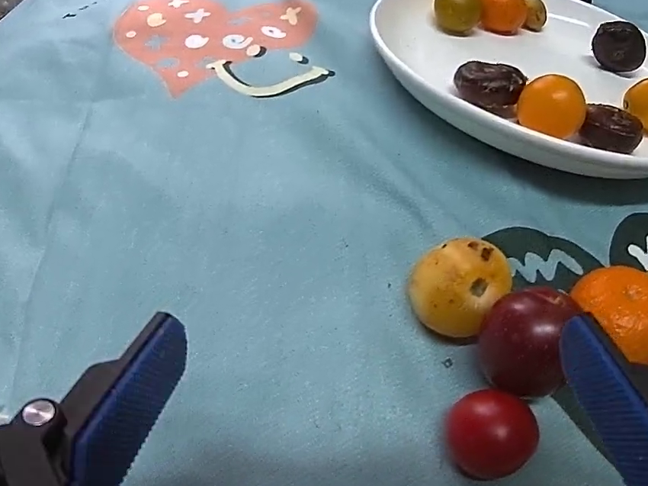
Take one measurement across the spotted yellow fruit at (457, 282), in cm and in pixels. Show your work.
Actual size ≈ 3.8 cm
Endpoints: (424, 326), (489, 243)
Apparent size = √((489 − 424)² + (326 − 243)²) = 105 px
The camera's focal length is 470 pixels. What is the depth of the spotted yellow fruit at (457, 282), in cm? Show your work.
Distance from the camera = focal length × actual size / apparent size = 470 × 3.8 / 105 = 17.0 cm
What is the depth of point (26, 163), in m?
0.207
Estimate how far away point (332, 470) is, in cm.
13.2
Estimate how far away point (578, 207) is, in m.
0.229
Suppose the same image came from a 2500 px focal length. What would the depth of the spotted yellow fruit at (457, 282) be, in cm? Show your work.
Distance from the camera = focal length × actual size / apparent size = 2500 × 3.8 / 105 = 90.5 cm
